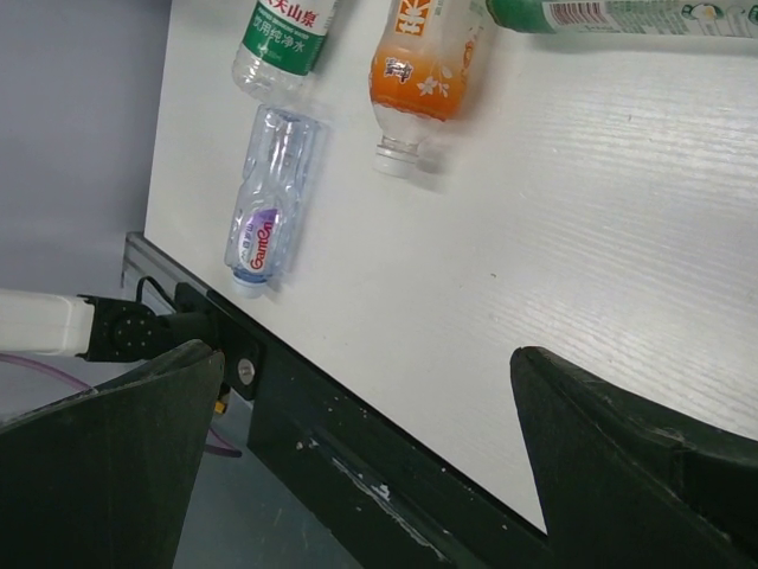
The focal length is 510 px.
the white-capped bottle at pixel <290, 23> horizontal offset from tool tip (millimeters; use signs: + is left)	+66
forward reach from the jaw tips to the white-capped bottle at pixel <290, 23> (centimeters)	34.7
